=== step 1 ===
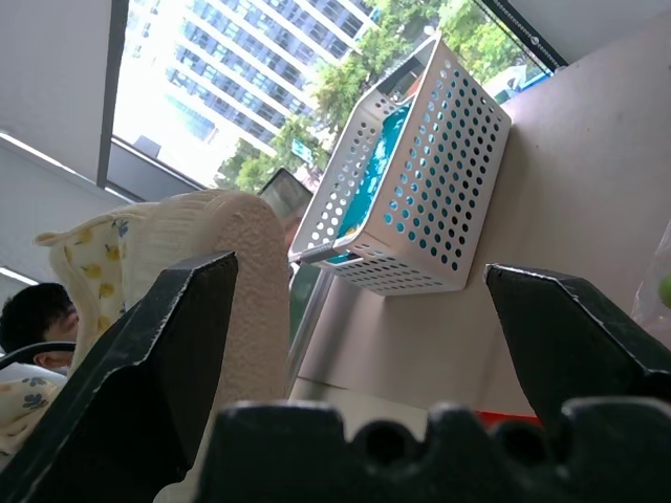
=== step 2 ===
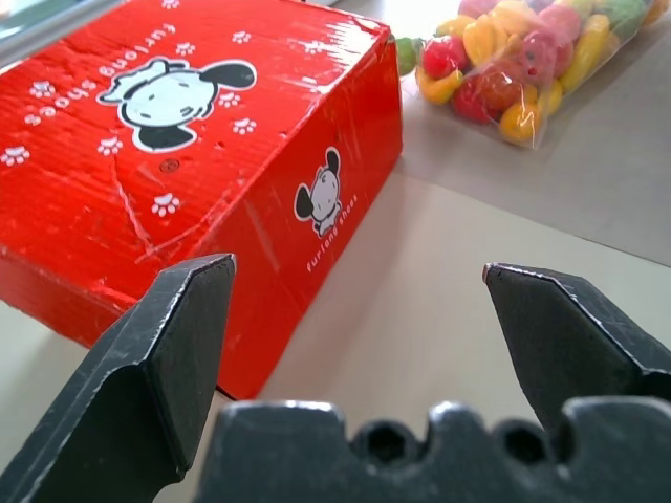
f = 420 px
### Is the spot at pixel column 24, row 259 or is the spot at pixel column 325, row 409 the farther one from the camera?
The spot at pixel column 24, row 259.

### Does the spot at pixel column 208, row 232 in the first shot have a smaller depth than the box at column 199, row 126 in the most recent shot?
Yes.

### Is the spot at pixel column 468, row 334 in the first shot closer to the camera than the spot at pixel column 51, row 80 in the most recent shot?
No.

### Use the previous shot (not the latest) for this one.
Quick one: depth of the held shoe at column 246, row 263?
0.130 m.

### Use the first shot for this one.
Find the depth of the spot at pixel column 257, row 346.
0.133 m.

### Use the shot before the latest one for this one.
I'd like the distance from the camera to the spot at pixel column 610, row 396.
0.062 m.

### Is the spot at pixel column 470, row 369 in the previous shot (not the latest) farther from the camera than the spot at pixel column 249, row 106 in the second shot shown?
Yes.

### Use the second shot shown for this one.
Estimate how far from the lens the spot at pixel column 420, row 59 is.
0.269 m.

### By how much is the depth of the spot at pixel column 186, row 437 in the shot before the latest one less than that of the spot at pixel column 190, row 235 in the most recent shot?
0.071 m.

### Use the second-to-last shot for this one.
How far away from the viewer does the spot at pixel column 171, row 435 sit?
0.064 m.

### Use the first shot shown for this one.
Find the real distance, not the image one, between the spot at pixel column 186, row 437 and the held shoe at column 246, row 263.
0.068 m.

